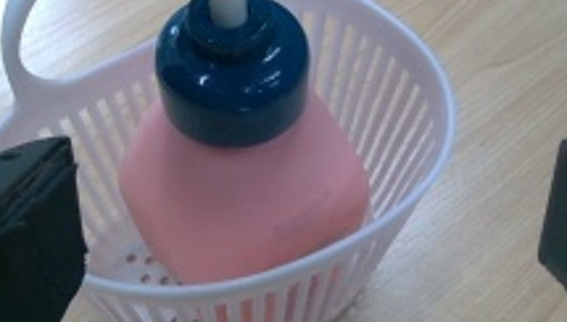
Would you say the white basket at pixel (404, 141) is behind the pink pump bottle at pixel (246, 188), depth-wise, from the camera's view?
yes

Estimate the distance that separates the point at (217, 75) and the pink pump bottle at pixel (246, 188).
About 3.2cm apart.

Give me the depth of the point at (520, 141).
It's about 28.6cm away.

Let me know the depth of the point at (217, 75).
Somewhere near 13.0cm.

distance the white basket at pixel (404, 141) and the point at (433, 302)
About 7.9cm, straight-line.

Which is nearer in depth, the point at (362, 46) or the point at (520, 138)?
The closer one is the point at (362, 46).

Tell me: the point at (196, 48) or the point at (433, 302), which is nearer the camera?
The closer one is the point at (196, 48).

